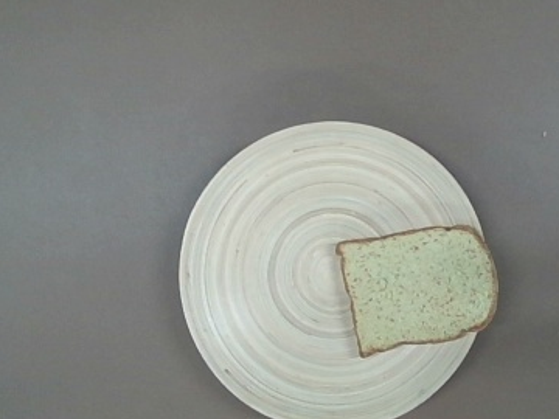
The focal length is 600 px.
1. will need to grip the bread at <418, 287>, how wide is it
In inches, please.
~5.7 in.
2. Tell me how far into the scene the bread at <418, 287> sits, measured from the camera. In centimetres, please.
~58.4 cm.
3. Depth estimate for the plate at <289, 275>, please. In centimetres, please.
~62.1 cm.
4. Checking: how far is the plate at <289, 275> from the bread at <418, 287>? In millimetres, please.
~132 mm.
